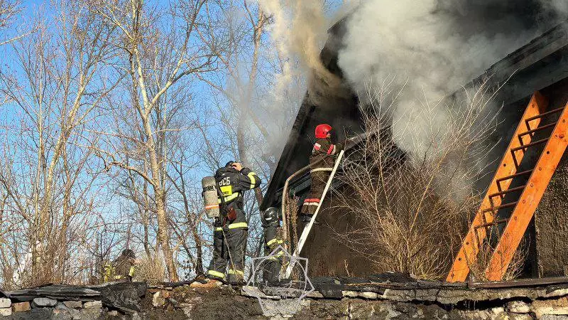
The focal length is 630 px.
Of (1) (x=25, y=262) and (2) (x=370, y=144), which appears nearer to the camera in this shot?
(2) (x=370, y=144)

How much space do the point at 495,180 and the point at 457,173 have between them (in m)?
0.72

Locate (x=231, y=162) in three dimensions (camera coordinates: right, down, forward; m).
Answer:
(-0.72, 0.03, 8.53)

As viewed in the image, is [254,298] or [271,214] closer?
[254,298]

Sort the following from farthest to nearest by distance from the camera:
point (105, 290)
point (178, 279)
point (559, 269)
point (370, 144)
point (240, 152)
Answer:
point (240, 152)
point (178, 279)
point (370, 144)
point (559, 269)
point (105, 290)

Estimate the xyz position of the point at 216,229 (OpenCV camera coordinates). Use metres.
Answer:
(-0.89, 0.90, 8.22)

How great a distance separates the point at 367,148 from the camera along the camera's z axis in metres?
8.17

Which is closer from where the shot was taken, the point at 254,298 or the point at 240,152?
the point at 254,298

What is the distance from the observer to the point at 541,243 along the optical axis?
661 centimetres

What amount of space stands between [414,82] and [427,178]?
2.21 m

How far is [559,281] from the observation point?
17.3 feet

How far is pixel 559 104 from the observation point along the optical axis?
6844 mm

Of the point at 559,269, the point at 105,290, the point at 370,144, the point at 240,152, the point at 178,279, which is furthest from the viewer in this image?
the point at 240,152

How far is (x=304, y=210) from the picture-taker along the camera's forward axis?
875 centimetres

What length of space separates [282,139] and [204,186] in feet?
27.1

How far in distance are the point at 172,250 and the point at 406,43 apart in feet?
18.7

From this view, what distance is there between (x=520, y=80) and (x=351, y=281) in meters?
3.29

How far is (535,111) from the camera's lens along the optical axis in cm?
693

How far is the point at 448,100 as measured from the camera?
8.27 meters

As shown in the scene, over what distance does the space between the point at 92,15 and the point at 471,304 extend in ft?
44.7

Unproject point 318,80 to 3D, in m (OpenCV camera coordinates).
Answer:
(0.59, -1.37, 10.83)

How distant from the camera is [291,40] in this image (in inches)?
424

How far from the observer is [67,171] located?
1377 centimetres
